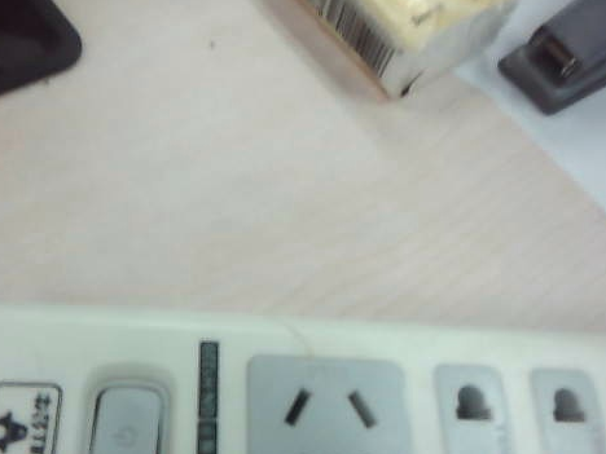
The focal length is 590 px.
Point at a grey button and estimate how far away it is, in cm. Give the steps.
Location: (127, 417)
Endpoints: (92, 437), (159, 444)
Span in the image = sqrt((159 - 92)^2 + (444 - 437)^2) = 67 px
True span: about 1.2 cm
Depth = focal length * true span / span in the image = 590 * 1.2 / 67 = 10.6 cm
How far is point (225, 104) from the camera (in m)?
0.192
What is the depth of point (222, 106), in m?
0.191
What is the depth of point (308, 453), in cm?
11.6
